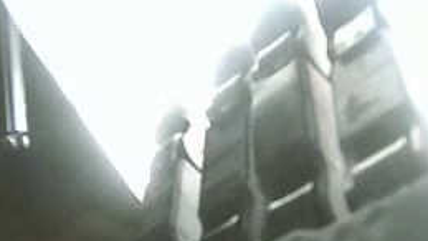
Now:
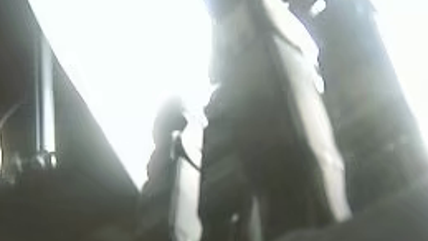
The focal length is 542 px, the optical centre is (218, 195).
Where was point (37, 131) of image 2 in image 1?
[6, 111]
